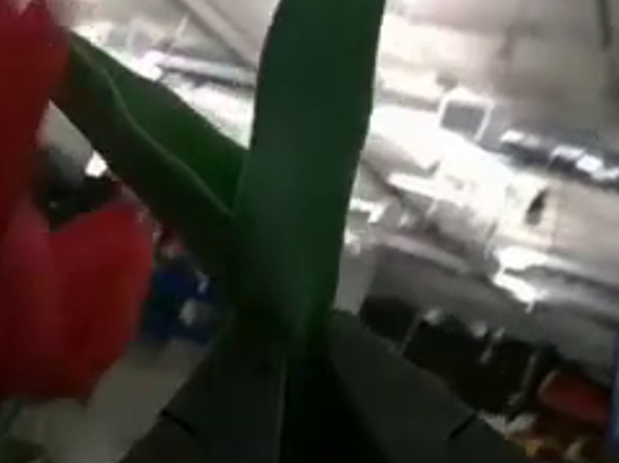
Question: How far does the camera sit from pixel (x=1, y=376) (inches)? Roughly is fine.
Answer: 6 inches

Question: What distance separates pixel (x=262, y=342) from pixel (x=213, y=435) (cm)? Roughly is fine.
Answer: 2 centimetres

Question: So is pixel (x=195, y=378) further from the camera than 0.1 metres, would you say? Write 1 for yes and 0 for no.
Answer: 0

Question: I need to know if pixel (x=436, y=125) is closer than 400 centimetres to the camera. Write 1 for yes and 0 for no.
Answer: 0

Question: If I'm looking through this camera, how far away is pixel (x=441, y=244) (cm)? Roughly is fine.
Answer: 548 centimetres

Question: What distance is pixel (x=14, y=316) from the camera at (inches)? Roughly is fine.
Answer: 6 inches

